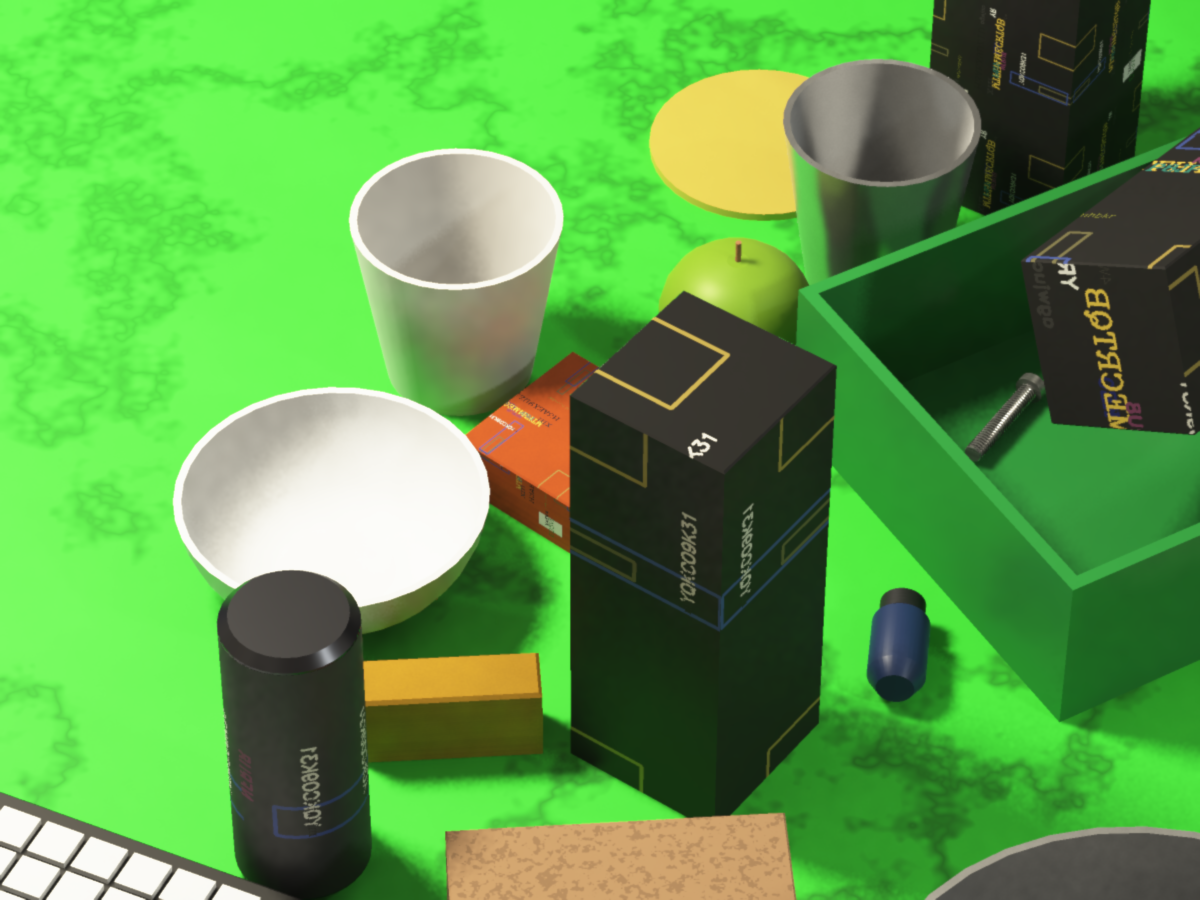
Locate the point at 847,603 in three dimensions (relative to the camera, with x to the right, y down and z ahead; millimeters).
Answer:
(101, 62, 1918)

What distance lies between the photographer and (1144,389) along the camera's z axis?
6.118ft

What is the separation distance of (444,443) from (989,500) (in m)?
0.23

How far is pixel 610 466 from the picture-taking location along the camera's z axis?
1.73m

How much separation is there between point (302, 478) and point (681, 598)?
9.97 inches

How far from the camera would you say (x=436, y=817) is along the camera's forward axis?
6.016 ft

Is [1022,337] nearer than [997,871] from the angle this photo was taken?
No

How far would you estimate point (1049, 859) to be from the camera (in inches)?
66.10

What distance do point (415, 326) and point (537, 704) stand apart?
198 mm

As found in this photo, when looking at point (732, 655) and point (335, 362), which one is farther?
point (335, 362)

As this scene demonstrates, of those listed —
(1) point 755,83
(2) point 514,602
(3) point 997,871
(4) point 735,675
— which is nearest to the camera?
(3) point 997,871

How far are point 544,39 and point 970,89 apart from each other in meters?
0.23

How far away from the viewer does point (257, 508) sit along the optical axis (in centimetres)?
194.0

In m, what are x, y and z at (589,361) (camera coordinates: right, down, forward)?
(-0.004, -0.037, 1.981)

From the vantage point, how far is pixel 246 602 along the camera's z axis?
5.678 ft

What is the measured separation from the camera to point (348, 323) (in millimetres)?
2038

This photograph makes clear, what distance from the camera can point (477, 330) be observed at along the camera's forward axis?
195.2cm
